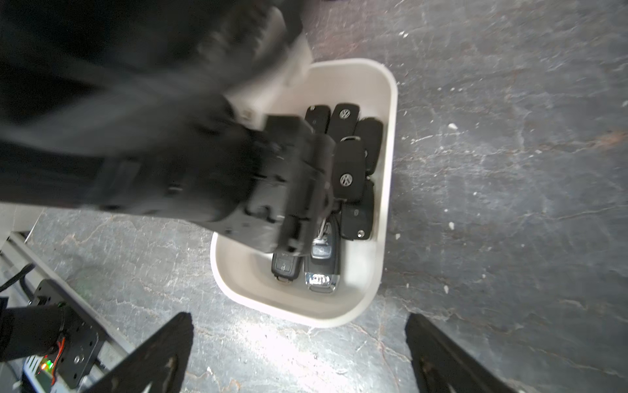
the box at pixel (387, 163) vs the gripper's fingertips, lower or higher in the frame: higher
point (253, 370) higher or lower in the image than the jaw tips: lower
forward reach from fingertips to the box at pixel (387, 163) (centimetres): 11.9
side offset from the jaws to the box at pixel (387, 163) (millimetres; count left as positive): -72
